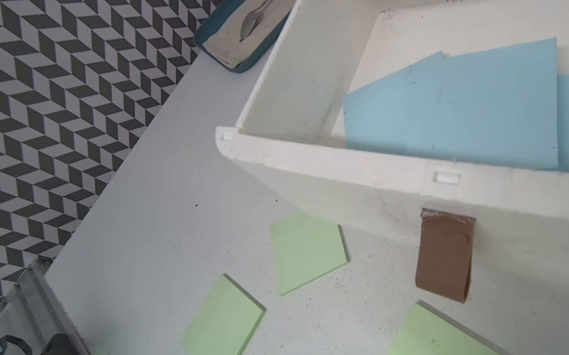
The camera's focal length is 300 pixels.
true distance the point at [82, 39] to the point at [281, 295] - 0.53 m
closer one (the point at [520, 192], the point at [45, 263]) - The point at [520, 192]
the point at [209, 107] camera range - 0.52 m
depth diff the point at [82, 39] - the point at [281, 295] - 0.30 m
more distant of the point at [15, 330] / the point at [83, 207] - The point at [83, 207]
